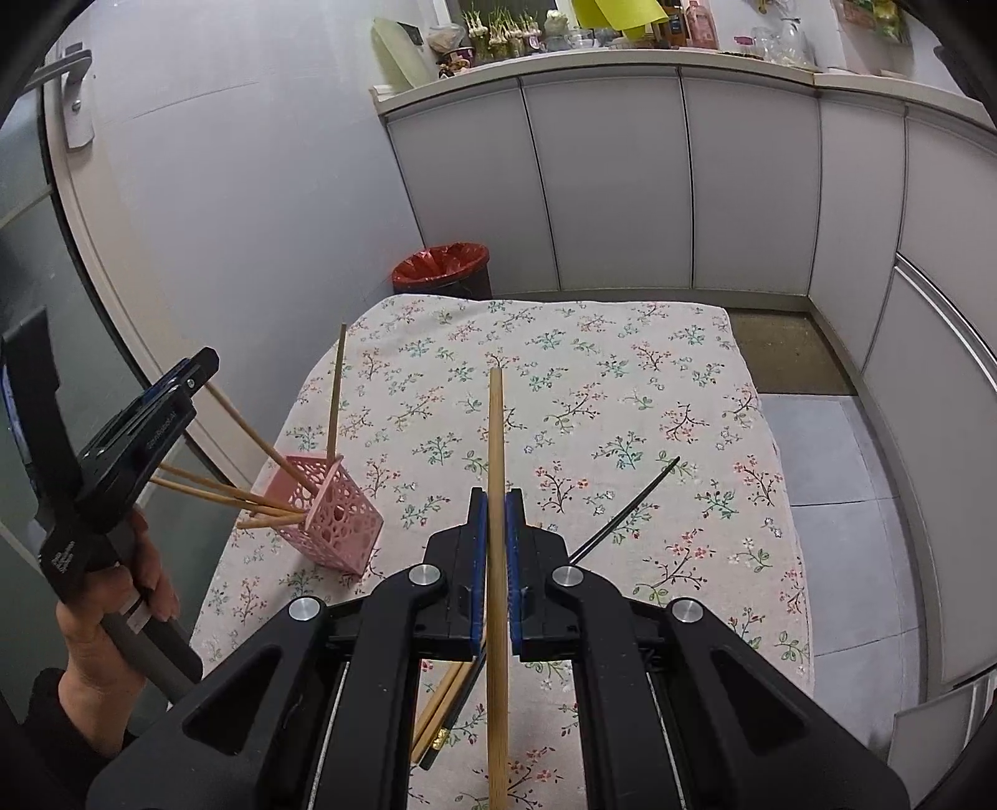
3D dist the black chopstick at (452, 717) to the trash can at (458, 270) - 84.2 centimetres
